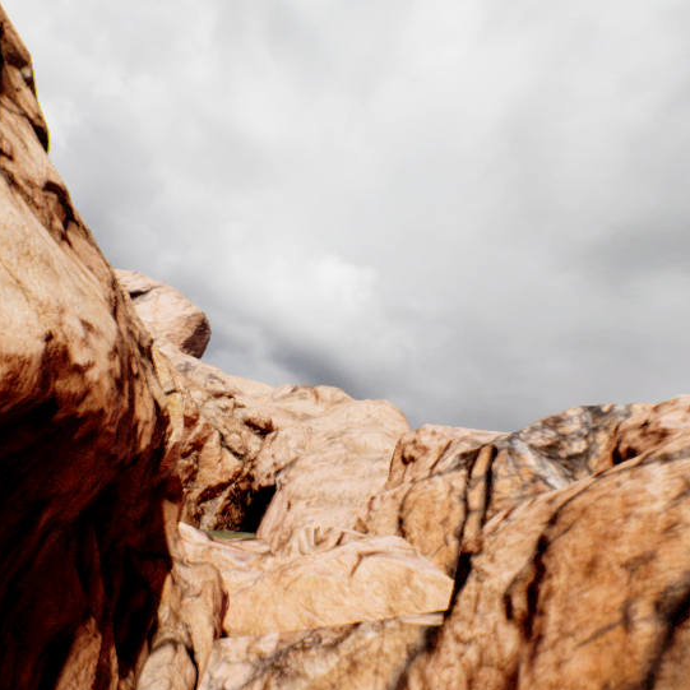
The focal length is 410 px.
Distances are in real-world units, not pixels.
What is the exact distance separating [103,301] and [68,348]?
293 centimetres

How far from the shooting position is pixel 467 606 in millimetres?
9901

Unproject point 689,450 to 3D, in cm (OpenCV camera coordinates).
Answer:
(652, 199, 825)

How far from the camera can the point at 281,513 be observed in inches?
1051

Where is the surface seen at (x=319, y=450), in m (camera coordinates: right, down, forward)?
(-2.08, 8.08, 31.79)

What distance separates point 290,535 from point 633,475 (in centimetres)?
1896

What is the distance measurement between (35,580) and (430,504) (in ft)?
56.0

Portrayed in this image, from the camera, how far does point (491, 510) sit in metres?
17.2

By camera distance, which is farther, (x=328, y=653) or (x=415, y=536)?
(x=415, y=536)

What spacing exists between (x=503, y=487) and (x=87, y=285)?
650 inches

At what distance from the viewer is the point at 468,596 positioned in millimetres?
10162

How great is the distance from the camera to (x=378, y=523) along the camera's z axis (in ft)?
72.4

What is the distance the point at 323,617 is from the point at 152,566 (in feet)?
22.6

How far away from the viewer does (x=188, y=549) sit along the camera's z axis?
22342mm

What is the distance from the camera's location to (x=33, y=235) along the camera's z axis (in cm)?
561

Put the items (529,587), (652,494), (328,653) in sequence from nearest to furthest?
(652,494) < (529,587) < (328,653)

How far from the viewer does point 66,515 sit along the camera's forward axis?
6.66 metres

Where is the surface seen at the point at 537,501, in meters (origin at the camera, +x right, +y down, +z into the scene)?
(5.21, 4.25, 11.67)

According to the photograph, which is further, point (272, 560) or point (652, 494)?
point (272, 560)

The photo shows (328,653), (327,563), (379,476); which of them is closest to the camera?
(328,653)

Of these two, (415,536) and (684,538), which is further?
(415,536)

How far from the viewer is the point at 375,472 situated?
29.0 meters

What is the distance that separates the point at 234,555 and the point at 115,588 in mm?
13400
